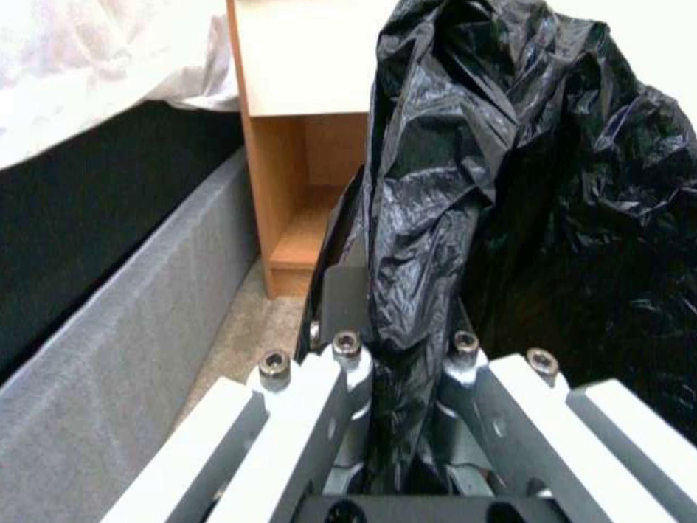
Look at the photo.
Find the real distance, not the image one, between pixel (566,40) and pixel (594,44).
~1.3 centimeters
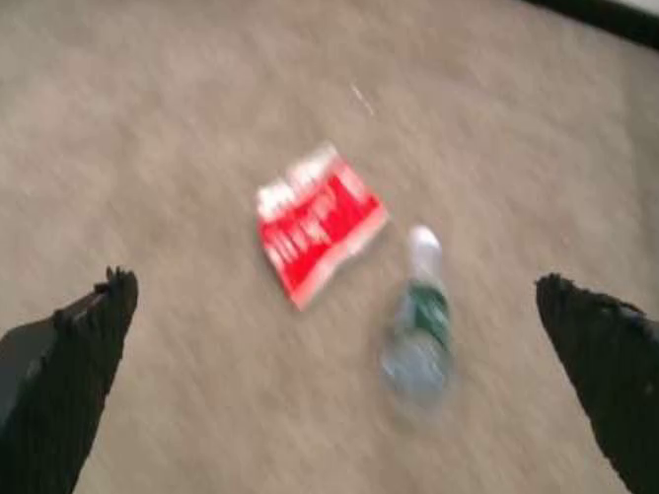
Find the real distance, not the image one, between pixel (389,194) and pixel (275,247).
~18.9 centimeters
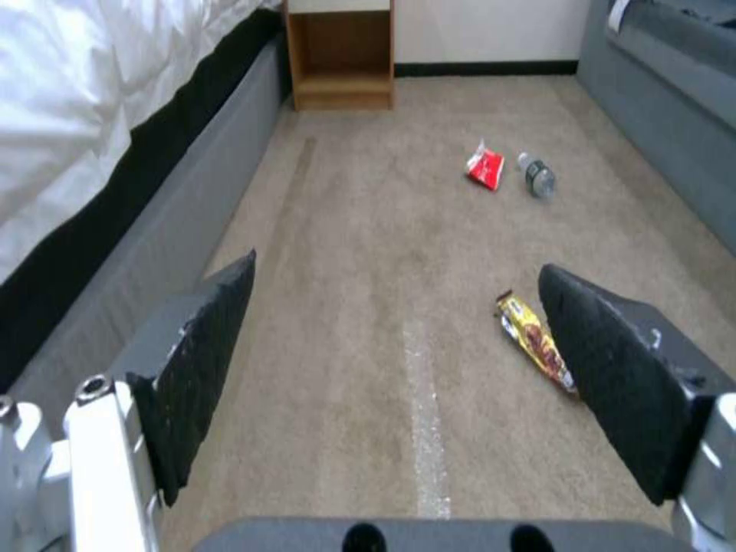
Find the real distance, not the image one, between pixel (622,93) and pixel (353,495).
~136.0 centimeters
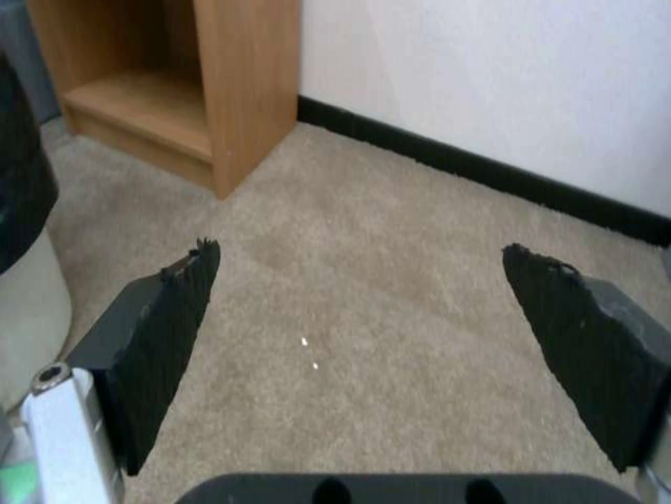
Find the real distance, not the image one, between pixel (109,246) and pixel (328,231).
~36.2 centimeters
